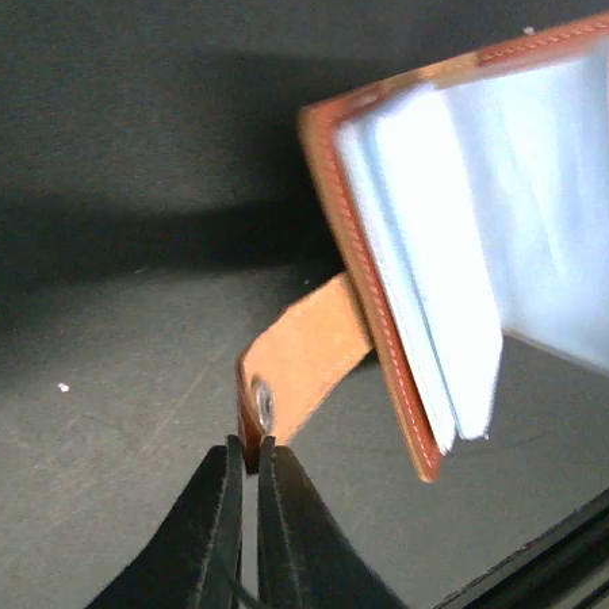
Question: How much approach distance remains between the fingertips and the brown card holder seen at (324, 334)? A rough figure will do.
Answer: About 4 cm

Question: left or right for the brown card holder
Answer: Right

